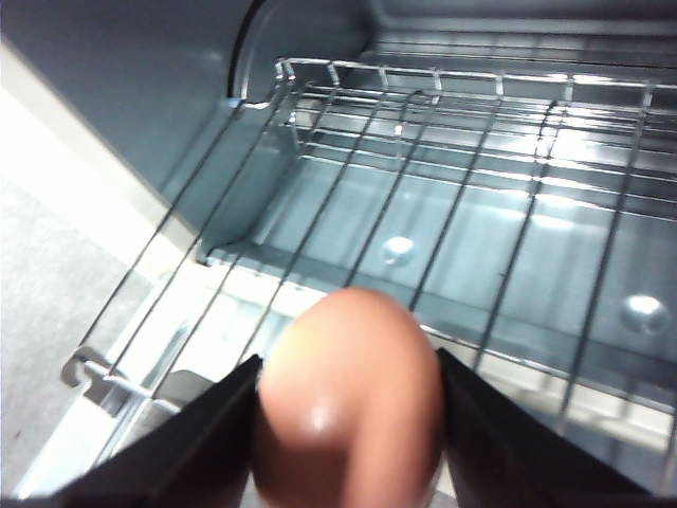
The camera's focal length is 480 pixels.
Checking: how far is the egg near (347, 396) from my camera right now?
8.7 centimetres from the camera.

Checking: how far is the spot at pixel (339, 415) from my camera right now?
8.6 centimetres from the camera.

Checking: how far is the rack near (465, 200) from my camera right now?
22.3 centimetres from the camera.

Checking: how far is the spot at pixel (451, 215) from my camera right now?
21.8 centimetres from the camera.

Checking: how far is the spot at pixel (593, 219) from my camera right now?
19.7 centimetres from the camera.

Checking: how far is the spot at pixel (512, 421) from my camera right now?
8.5 centimetres from the camera.

